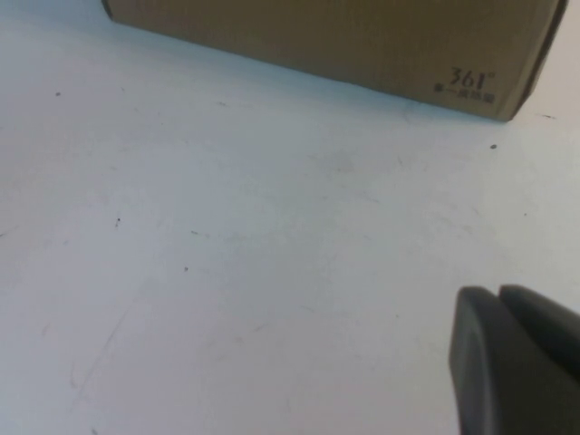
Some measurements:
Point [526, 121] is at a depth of 0.341 metres.
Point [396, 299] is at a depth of 0.274 metres.
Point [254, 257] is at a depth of 0.294 metres.
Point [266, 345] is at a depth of 0.263 metres.
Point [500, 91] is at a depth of 0.311 metres.
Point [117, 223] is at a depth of 0.315 metres.
